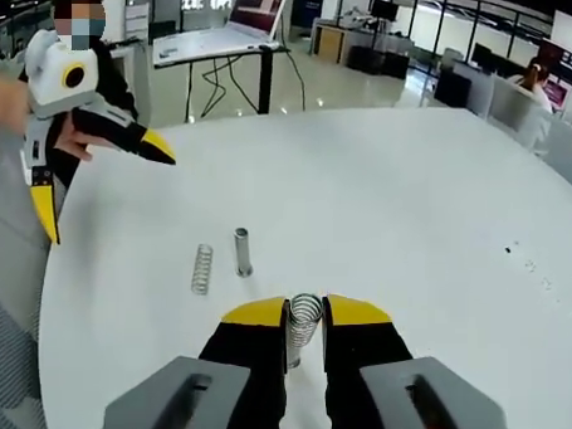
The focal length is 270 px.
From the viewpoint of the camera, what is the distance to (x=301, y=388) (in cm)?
18.0

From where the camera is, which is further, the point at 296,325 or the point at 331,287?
the point at 331,287

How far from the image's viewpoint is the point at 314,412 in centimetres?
16.5

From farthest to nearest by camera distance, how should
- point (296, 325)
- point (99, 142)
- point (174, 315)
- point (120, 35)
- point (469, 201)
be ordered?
point (120, 35) > point (469, 201) > point (99, 142) > point (174, 315) > point (296, 325)

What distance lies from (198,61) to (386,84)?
4176 millimetres

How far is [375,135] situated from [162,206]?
43.2 centimetres

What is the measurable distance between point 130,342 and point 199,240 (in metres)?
0.138

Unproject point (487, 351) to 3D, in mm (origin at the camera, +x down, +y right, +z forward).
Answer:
(150, 201, 188)

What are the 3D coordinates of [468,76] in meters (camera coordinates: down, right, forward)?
(-2.070, 2.844, 3.008)

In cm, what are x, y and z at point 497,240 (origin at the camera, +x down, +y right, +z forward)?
(5.0, 31.3, 30.6)

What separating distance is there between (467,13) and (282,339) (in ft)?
19.171

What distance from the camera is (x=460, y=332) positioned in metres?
0.210

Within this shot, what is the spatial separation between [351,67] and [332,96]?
1813 millimetres

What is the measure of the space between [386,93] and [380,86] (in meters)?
0.401

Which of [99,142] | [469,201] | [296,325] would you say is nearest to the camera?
[296,325]

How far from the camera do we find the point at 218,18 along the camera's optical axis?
12.209 feet

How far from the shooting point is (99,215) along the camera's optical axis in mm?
292

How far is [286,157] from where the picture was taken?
1.388 ft

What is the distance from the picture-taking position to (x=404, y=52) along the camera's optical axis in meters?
3.901

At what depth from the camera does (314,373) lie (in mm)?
191

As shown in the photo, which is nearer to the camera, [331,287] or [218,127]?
[331,287]

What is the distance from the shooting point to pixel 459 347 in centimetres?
19.8

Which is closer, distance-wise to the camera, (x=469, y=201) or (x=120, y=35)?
(x=469, y=201)
